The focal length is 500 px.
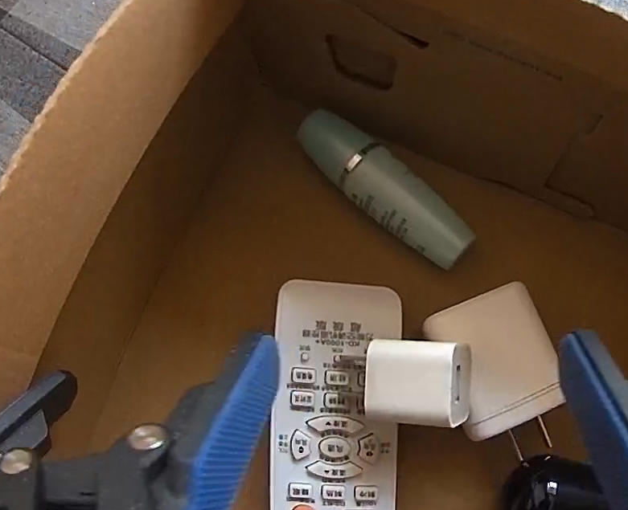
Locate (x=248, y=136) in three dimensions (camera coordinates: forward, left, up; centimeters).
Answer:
(23.1, 3.3, 5.5)

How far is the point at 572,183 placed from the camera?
180 mm

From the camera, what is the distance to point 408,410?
0.487ft

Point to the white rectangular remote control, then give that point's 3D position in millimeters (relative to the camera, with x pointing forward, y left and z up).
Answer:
(333, 442), at (173, -5, -69)

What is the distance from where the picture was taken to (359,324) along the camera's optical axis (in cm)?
18.2

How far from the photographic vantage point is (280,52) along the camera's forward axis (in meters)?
0.197

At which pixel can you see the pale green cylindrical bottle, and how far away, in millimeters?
[387,197], 194 millimeters

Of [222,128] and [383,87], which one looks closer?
[383,87]

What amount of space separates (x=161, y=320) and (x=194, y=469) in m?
0.153

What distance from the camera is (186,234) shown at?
224 millimetres

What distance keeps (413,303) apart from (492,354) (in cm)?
4.4

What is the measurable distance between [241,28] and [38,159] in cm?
9.9

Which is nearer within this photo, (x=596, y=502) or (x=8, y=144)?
(x=596, y=502)

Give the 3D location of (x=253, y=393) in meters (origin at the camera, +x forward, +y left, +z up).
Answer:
(0.099, 0.013, -0.028)

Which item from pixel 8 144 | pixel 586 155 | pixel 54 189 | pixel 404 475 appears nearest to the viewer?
pixel 54 189

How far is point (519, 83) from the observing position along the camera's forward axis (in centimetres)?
14.3

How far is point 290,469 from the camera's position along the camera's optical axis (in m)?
0.174

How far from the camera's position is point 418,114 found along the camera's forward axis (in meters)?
0.193
